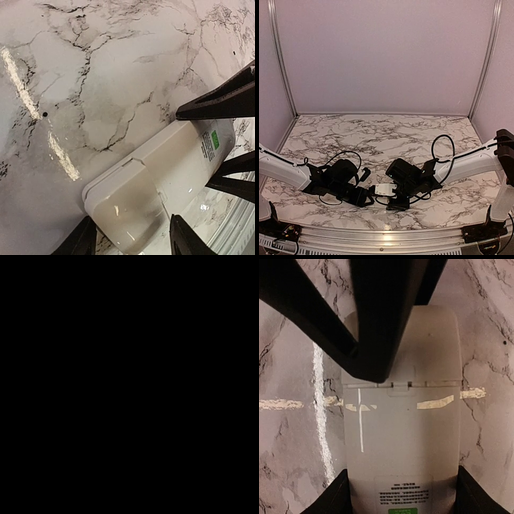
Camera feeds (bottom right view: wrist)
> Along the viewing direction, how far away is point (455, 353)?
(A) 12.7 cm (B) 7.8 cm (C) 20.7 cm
(B)
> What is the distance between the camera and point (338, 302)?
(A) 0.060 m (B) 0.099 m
(B)
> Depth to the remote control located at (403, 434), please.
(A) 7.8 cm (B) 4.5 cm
(A)
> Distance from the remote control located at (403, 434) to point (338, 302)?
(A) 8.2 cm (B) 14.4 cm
(A)
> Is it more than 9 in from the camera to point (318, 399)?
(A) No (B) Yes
(A)
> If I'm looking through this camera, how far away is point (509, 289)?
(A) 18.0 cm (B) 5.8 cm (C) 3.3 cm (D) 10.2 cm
(D)
